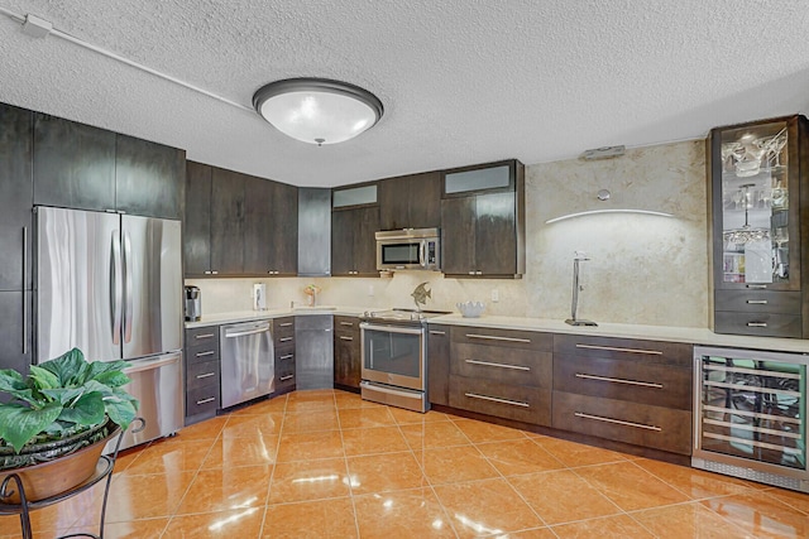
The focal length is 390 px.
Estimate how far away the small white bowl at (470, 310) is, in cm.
398.4
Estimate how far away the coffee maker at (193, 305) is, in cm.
377.5
